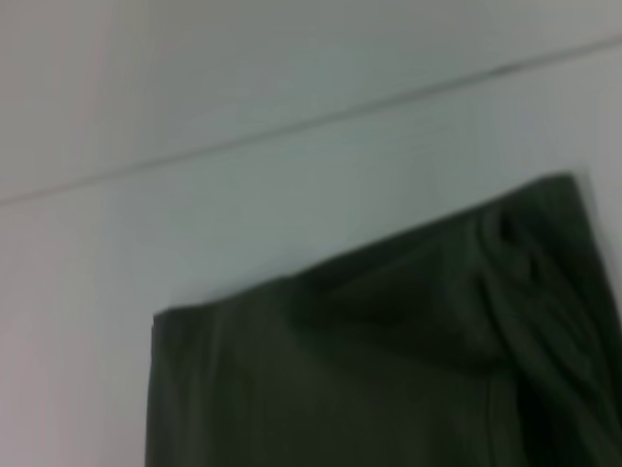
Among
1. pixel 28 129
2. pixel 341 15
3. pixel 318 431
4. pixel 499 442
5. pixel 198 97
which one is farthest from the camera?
pixel 28 129

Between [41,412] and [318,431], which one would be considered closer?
[318,431]

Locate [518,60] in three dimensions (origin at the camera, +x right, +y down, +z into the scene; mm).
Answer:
(111, -93, 359)

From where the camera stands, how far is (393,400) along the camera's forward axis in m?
0.328

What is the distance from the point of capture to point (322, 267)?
38.8cm

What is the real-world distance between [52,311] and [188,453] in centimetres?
21.3

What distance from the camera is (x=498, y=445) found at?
28.8 centimetres

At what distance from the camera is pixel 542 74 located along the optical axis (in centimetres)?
34.7

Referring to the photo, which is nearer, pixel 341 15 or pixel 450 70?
pixel 450 70

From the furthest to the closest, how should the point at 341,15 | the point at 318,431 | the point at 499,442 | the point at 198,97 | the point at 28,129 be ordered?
the point at 28,129
the point at 198,97
the point at 341,15
the point at 318,431
the point at 499,442

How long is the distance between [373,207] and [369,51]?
114mm

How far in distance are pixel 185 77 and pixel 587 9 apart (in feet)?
1.065

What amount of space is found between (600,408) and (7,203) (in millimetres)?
585

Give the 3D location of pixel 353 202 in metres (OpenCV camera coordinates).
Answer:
(0.025, -0.018, 0.392)

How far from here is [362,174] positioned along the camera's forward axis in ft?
1.299

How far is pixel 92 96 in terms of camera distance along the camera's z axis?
639 millimetres

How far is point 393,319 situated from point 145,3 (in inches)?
17.56

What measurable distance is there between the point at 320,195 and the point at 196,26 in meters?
0.246

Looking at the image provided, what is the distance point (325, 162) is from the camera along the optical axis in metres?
0.419

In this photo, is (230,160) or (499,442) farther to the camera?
(230,160)

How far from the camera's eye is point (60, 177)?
0.619 m

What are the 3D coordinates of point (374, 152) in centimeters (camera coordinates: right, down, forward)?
(3.8, -4.9, 39.7)

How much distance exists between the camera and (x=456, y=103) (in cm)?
37.3
